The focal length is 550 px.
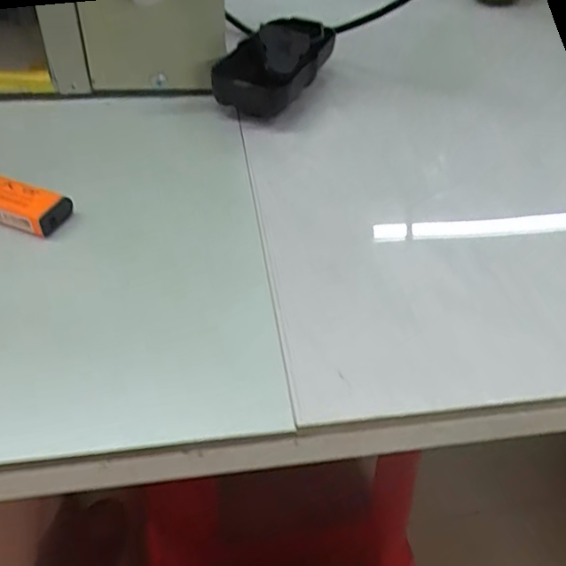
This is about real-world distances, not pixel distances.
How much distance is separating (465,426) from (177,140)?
0.254 metres

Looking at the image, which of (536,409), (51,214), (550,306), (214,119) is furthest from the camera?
(550,306)

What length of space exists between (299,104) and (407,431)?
0.245m

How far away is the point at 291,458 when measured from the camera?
215mm

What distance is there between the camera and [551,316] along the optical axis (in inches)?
32.35

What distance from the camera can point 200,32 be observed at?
0.318 metres

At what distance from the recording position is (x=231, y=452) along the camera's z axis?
20.6 centimetres

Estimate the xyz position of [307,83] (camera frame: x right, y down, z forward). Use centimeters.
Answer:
(1.6, -13.4, 37.1)

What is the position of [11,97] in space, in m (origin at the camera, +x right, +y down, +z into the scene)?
(-0.172, -0.118, 0.352)

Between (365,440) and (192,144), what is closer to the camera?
(365,440)

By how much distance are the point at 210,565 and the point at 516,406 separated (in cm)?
73.0

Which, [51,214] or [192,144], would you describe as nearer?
[51,214]

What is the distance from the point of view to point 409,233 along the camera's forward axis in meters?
0.652

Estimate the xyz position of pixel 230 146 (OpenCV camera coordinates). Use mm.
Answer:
(-34, -87, 353)

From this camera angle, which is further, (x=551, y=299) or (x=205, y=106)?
(x=551, y=299)

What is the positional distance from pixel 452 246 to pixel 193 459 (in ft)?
1.846

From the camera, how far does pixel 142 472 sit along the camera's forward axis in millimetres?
205

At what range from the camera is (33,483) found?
19.9 centimetres

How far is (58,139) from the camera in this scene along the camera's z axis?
0.374 m

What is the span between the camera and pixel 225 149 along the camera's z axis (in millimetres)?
355

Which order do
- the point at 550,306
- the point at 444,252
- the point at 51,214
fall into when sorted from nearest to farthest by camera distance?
1. the point at 51,214
2. the point at 444,252
3. the point at 550,306

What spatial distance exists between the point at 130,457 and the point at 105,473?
1.4 centimetres

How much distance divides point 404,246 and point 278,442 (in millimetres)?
465
